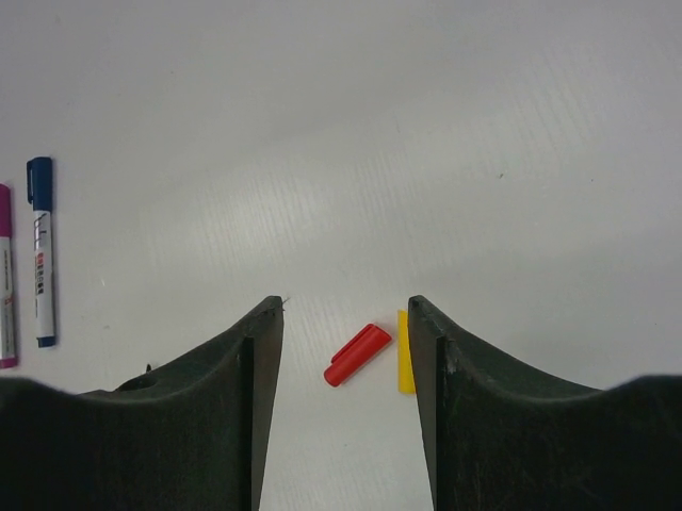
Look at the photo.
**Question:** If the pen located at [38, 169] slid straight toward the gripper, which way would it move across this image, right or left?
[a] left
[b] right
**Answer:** [b] right

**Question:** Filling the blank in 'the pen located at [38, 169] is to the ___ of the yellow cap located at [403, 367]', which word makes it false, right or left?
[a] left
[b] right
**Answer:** [b] right

